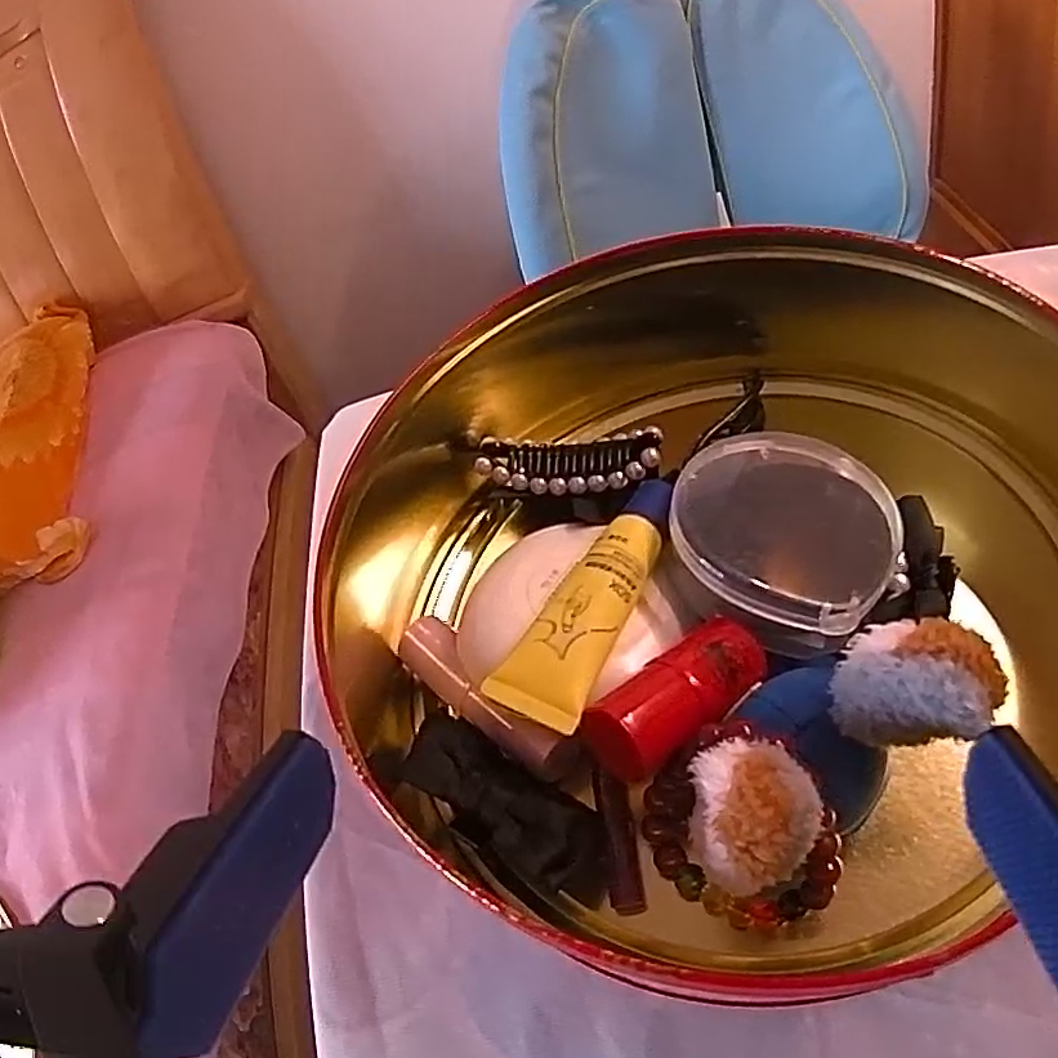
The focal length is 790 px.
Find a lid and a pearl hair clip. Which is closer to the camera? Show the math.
Lid: at (784, 534), depth: about 24.5 cm
Pearl hair clip: at (571, 463), depth: about 30.5 cm
Compare the depths: 24.5 < 30.5
Answer: lid
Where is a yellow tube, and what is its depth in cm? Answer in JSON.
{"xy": [577, 630], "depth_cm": 22.2}
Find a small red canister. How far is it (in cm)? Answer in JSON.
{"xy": [674, 701], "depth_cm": 20.8}
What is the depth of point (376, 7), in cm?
80.0
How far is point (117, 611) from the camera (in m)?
0.613
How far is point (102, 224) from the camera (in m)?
0.788
